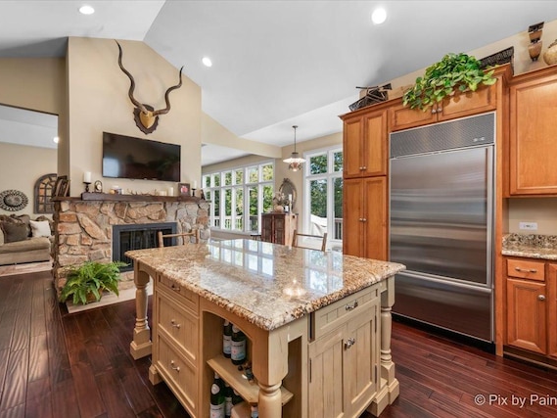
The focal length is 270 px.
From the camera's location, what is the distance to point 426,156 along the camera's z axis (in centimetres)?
267

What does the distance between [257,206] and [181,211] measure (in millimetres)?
3673

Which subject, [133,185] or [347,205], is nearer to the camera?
[347,205]

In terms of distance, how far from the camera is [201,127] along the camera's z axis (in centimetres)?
505

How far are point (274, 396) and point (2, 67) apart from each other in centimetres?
511

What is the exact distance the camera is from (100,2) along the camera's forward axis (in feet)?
9.59

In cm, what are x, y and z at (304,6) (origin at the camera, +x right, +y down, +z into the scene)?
(28, -214, 286)

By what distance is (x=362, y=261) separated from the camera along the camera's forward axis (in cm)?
181

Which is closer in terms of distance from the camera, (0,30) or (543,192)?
(543,192)

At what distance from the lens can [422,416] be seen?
1.62m

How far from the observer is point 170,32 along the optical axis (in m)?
3.73

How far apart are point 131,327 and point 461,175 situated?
3503mm

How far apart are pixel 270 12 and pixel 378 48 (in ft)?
4.19

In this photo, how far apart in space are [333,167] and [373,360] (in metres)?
4.96

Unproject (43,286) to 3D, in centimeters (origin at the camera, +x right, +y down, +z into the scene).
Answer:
(-354, 116, 403)

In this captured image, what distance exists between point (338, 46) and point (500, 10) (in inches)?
58.9

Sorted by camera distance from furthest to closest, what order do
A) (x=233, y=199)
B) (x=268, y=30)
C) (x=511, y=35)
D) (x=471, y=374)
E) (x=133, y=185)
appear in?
(x=233, y=199), (x=133, y=185), (x=268, y=30), (x=511, y=35), (x=471, y=374)

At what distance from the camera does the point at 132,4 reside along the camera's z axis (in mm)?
3068

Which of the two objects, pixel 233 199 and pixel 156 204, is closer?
pixel 156 204

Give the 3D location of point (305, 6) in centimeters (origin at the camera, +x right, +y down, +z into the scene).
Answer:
(29, -214, 286)

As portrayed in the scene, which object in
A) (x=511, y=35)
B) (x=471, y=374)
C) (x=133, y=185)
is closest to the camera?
(x=471, y=374)

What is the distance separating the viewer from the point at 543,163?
2248 mm

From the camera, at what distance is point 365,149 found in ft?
10.4
